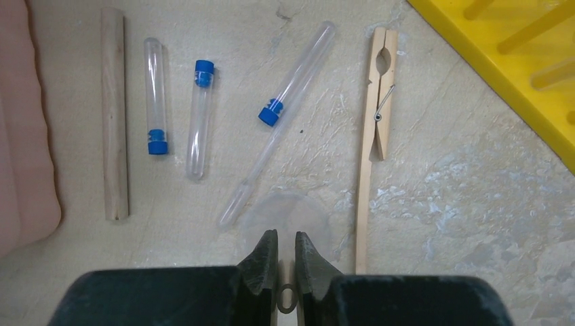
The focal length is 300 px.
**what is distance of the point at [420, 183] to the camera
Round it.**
8 inches

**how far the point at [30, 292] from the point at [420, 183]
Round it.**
12 inches

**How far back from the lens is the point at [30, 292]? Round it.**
9 inches

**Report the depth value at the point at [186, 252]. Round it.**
8 inches

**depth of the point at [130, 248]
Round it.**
8 inches

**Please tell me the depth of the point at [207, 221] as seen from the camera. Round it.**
8 inches

